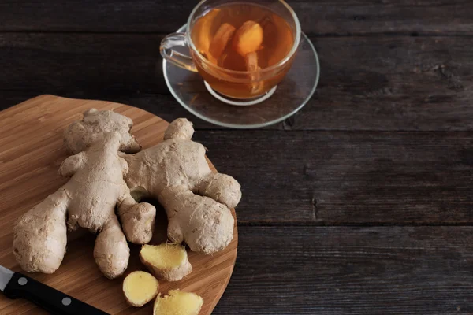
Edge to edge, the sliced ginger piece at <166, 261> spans twenty-eight millimetres.
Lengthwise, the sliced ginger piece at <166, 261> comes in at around forty-three millimetres.
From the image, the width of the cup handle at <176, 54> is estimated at twenty-five millimetres.
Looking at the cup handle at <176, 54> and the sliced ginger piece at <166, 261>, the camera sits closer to the sliced ginger piece.
